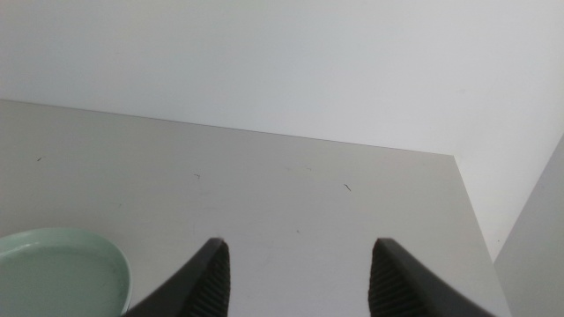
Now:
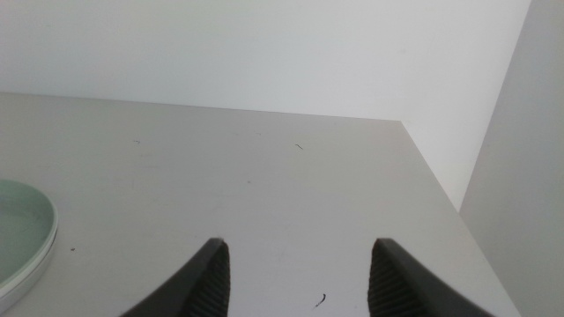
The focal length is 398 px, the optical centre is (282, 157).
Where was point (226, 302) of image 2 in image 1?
on the gripper
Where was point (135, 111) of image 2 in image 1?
[194, 137]
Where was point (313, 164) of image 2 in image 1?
[360, 211]
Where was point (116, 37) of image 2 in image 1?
[179, 68]
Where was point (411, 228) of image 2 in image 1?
hidden
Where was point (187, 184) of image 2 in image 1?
[241, 232]
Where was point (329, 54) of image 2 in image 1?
[384, 90]
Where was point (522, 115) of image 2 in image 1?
out of view
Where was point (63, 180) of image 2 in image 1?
[134, 222]
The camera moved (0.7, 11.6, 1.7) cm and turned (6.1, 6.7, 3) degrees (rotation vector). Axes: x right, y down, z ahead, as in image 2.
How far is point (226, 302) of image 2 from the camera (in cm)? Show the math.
Same point in image 1: it moves with the camera, so can't triangulate
Estimated depth: about 11.1 cm
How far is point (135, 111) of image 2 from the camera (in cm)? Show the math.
Same point in image 1: (194, 137)
Lens distortion: small
Corrected for the turn = (194, 137) rotated by (-6.1, -6.7, -3) degrees = (144, 186)
Disparity in y = 186 - 111 = 75 px
Pixels from centre = 186 - 157 = 29 px
Depth = (focal length * move down - pixels from centre * move ahead) / disparity = (398 * 11.6 - 29 * 1.7) / 75 = (4616.8 - 49.3) / 75 = 4567.5 / 75 = 60.9 cm
